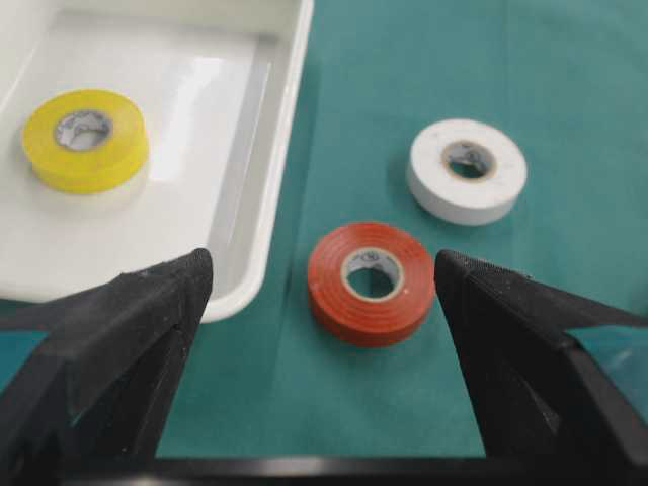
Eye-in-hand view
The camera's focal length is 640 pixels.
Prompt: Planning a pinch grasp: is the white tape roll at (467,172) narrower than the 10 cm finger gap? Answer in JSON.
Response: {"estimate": true}

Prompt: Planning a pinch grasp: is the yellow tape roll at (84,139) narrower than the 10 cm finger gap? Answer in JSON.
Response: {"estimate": true}

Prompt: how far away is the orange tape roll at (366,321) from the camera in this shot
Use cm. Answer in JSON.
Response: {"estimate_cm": 34.7}

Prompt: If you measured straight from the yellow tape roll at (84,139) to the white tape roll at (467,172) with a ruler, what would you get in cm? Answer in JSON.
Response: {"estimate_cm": 25.5}

